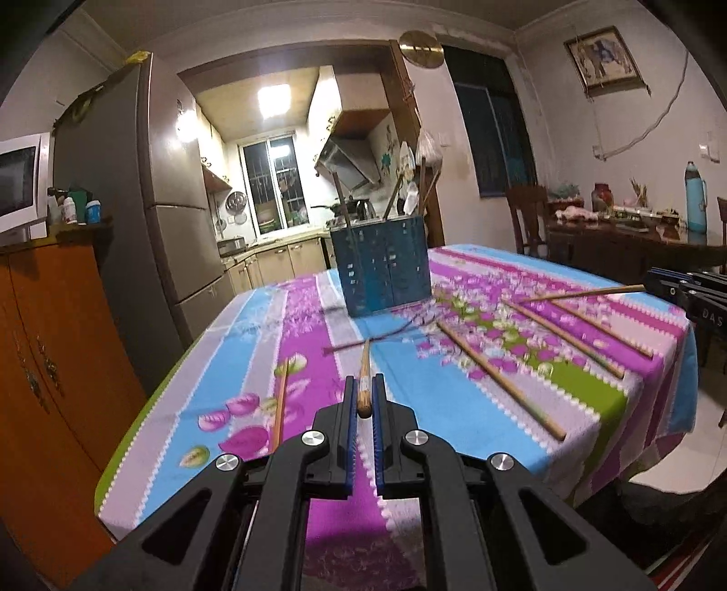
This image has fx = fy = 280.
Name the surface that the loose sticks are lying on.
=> A table covered with a striped floral cloth
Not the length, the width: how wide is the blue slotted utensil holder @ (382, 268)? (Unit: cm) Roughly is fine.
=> 14 cm
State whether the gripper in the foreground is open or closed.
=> The gripper is nearly closed, with only a narrow gap between its fingers.
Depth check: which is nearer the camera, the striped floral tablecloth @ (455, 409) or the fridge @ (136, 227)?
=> the striped floral tablecloth
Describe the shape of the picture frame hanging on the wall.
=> The picture frame is rectangular.
